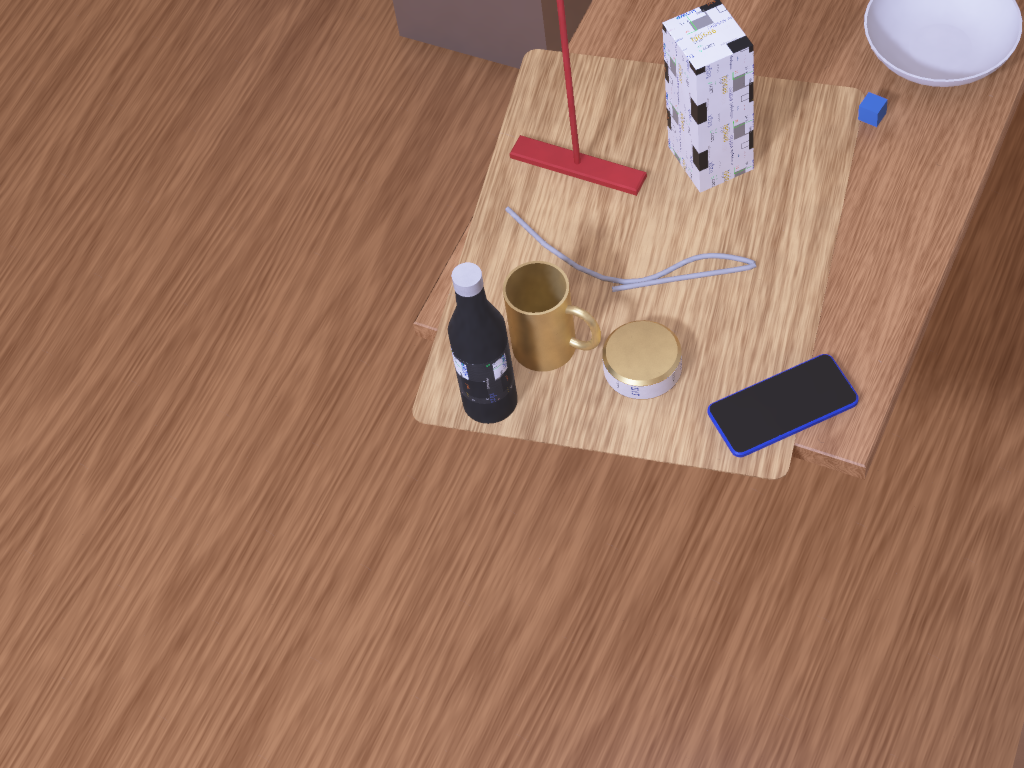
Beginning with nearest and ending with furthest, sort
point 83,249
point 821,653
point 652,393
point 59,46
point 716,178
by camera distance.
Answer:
1. point 652,393
2. point 716,178
3. point 821,653
4. point 83,249
5. point 59,46

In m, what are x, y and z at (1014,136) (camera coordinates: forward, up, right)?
(3.346, 0.380, 0.772)

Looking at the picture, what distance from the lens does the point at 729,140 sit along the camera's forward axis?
95.74 inches

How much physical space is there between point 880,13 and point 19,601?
1.435 m

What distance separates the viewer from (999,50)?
99.96 inches

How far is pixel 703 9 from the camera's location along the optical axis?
235.3 centimetres

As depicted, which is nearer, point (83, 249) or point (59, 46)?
point (83, 249)

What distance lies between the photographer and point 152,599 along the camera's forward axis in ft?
9.975

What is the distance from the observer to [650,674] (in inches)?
114.44

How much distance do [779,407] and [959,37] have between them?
0.565 metres

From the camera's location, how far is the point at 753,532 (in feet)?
9.875

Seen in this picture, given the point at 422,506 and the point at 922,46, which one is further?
the point at 422,506

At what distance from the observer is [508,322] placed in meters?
2.334

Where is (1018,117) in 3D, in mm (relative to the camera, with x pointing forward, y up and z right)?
(3365, 412, 783)

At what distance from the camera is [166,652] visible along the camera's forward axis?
9.818ft

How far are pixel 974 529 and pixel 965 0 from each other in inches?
30.32

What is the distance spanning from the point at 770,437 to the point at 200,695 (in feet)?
3.372
